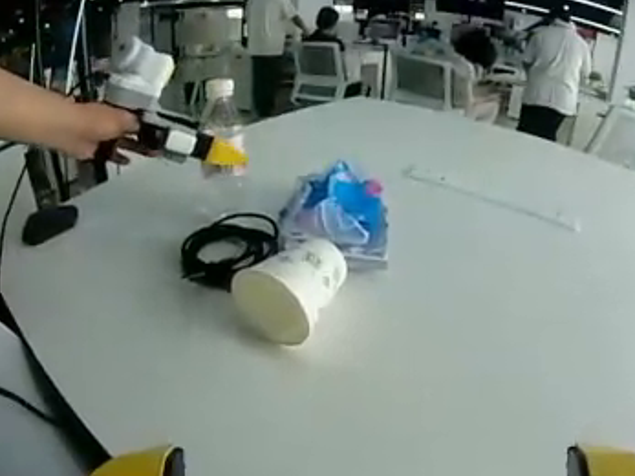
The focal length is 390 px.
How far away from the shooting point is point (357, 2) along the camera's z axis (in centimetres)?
328.9

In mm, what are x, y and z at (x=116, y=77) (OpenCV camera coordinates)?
(-211, -169, 339)

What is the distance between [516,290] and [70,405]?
43.5cm

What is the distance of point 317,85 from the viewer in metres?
3.004

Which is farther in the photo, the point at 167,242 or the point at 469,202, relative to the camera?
the point at 469,202

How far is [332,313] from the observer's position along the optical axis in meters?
0.340

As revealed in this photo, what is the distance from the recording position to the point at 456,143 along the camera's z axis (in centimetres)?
81.7

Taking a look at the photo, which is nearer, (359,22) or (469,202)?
(469,202)

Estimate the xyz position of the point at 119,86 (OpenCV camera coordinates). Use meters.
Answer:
(-0.206, -0.159, 0.342)

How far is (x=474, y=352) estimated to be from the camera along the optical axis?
0.293m

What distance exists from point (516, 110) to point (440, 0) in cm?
122.5

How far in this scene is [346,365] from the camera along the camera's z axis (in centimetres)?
28.7

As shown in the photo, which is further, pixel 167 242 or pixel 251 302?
pixel 167 242

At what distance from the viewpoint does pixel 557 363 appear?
27.4cm

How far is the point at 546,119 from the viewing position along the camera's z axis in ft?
7.613

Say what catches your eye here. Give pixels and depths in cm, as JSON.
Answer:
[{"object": "desk", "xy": [548, 383], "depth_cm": 25.7}]

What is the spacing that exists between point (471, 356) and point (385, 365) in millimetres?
74

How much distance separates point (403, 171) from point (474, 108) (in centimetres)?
196.8
